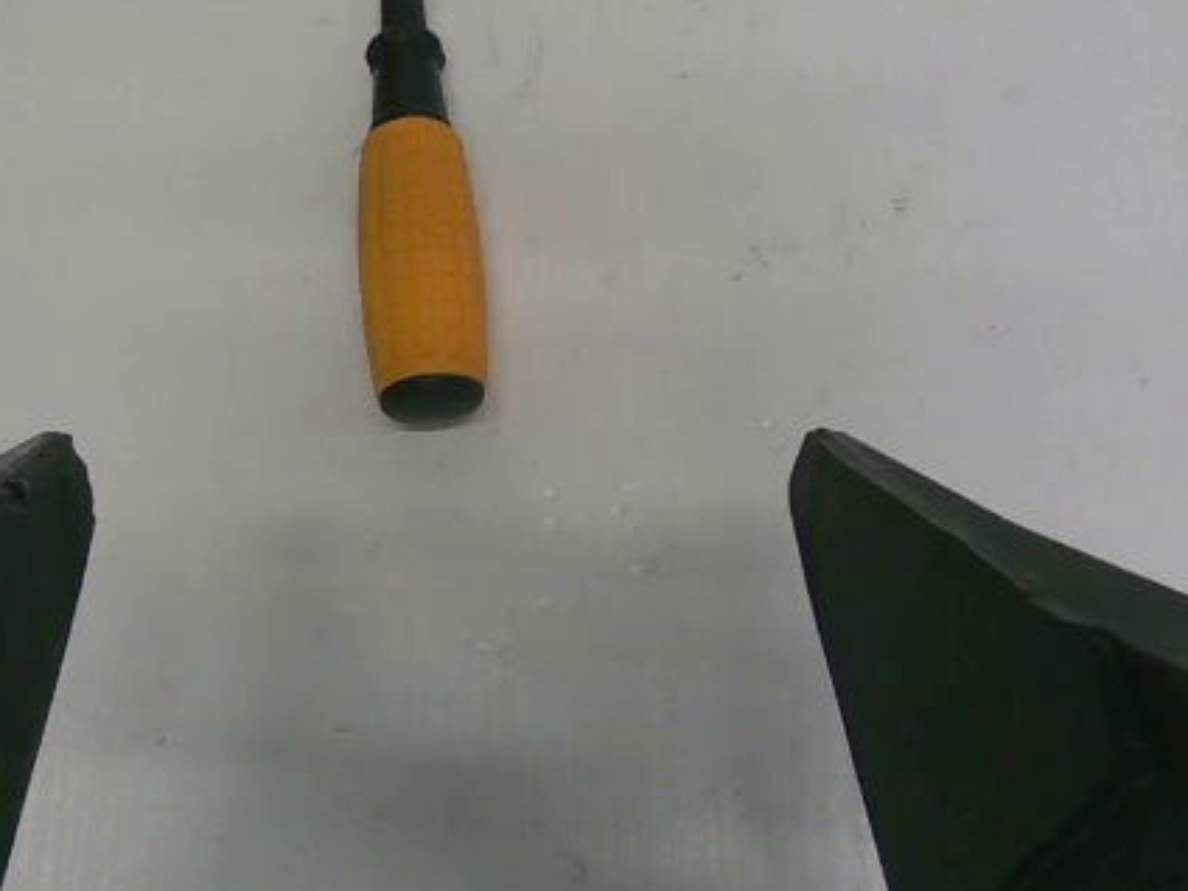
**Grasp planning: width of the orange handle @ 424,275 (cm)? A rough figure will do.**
~2cm.

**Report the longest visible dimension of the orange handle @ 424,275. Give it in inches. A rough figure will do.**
~2in.

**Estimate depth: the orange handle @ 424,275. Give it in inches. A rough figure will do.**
~8in.

